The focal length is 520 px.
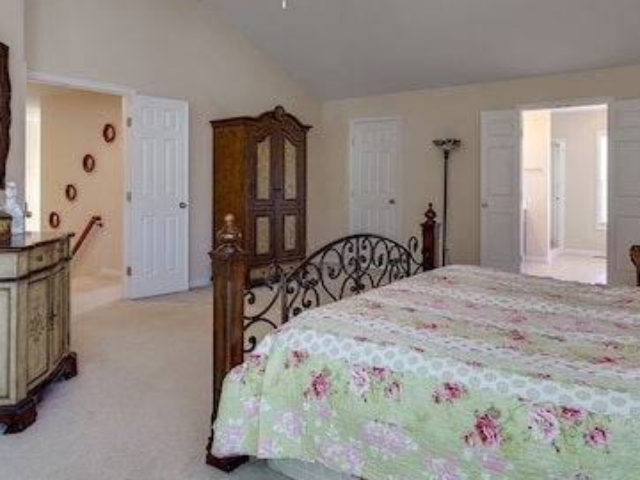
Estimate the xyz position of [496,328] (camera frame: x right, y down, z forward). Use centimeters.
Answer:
(63, 31, 186)

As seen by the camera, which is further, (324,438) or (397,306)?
(397,306)

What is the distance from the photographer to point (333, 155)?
739 centimetres

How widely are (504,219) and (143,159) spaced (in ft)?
13.4

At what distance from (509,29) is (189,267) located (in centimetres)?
419

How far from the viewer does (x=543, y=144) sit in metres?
7.66

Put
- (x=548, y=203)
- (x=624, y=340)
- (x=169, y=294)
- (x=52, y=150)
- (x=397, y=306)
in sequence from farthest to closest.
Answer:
(x=548, y=203), (x=52, y=150), (x=169, y=294), (x=397, y=306), (x=624, y=340)

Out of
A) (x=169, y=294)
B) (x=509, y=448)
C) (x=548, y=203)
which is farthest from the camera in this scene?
(x=548, y=203)

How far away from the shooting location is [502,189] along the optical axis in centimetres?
605

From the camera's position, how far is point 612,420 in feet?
4.14

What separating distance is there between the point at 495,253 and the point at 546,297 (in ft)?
13.1

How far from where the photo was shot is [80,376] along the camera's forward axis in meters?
3.26

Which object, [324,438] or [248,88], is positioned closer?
[324,438]

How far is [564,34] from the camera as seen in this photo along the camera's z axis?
16.0ft

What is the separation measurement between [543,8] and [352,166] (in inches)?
129

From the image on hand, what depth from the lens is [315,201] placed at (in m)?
7.48

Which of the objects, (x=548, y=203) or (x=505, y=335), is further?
(x=548, y=203)

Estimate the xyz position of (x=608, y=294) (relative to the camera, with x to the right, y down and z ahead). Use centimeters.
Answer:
(136, 25, 242)

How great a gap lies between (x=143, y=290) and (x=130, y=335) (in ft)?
4.15

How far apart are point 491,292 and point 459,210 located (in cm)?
423

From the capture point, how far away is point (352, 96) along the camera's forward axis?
705cm

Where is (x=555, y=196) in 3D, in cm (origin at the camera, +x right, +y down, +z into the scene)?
(386, -73, 831)

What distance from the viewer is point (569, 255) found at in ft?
27.6
